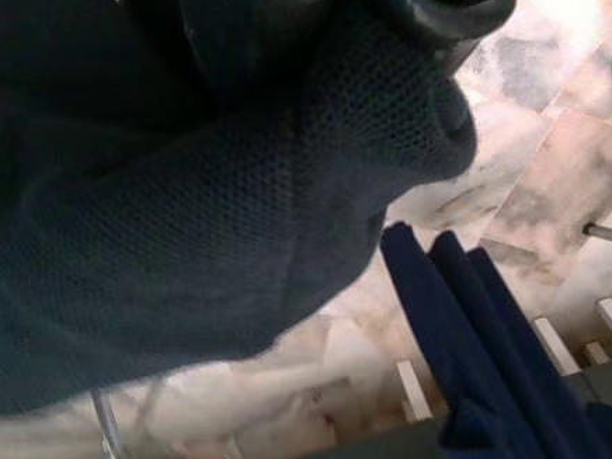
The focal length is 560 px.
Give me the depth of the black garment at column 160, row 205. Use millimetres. 67 millimetres
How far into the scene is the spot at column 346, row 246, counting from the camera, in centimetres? 8.2 centimetres
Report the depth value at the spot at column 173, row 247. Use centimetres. 6.9 centimetres
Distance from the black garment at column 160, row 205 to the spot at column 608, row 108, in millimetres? 1180 millimetres
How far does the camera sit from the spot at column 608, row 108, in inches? 41.9 inches
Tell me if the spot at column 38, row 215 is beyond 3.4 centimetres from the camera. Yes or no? yes
